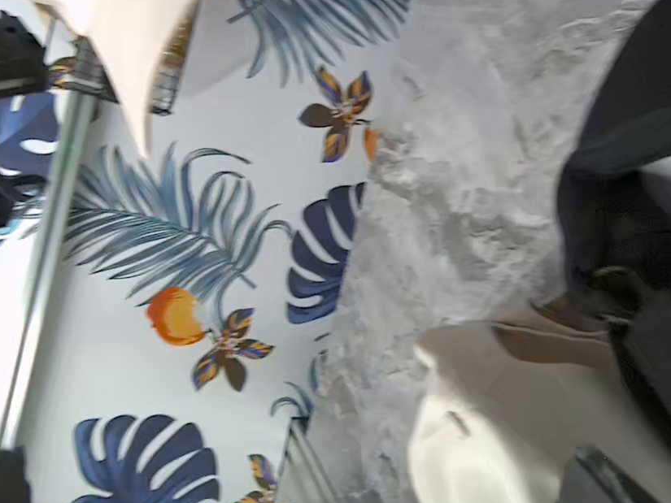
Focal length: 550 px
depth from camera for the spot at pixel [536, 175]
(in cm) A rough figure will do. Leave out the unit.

45

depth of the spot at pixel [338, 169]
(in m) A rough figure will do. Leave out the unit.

0.78

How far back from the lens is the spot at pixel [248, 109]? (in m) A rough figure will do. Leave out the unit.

0.72

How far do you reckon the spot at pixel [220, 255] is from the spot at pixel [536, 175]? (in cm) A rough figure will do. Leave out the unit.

44

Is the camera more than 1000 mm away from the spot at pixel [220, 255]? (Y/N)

N

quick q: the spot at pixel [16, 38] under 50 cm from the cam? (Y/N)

Y

